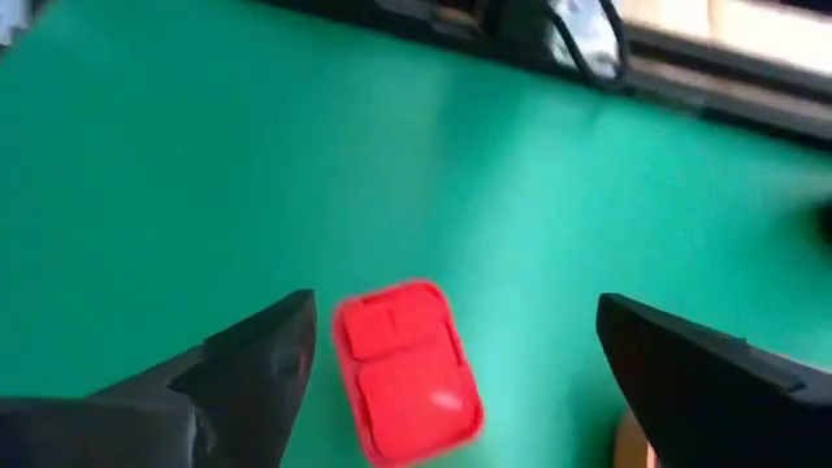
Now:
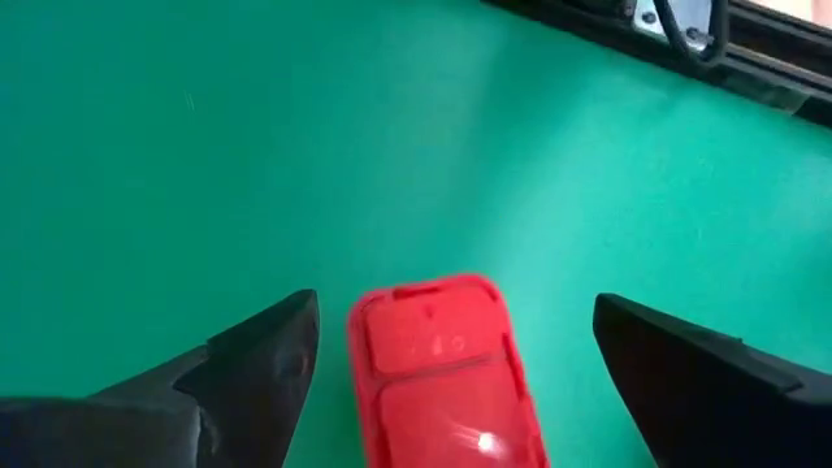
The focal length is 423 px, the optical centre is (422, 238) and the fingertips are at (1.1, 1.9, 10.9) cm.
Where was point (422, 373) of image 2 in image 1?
[389, 353]
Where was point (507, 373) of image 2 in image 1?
[449, 347]
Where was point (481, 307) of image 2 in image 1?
[428, 303]
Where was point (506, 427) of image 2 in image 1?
[453, 384]
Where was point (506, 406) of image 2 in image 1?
[451, 372]
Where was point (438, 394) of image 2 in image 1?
[402, 368]
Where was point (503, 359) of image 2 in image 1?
[449, 337]
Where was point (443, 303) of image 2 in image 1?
[401, 302]
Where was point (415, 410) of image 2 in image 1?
[386, 380]
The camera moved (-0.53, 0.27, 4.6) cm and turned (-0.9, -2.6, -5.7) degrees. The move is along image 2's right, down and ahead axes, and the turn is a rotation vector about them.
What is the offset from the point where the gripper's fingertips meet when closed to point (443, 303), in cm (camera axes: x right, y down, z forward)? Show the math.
In image 1: (401, 302)
Lens distortion: small, but the parallax is too slight for a reliable depth
Depth by eye: about 11.8 cm
Right of the camera = (x - centre x) * depth / focal length = (443 - 422) * 11.8 / 423 = 0.6 cm
Down from the camera = (y - centre y) * depth / focal length = (303 - 238) * 11.8 / 423 = 1.8 cm
Offset = (right, down, depth) - fingertips = (0.6, 1.8, 11.8) - (1.1, 1.9, 10.9) = (-0.5, -0.1, 0.9) cm
Between the fingers? maybe
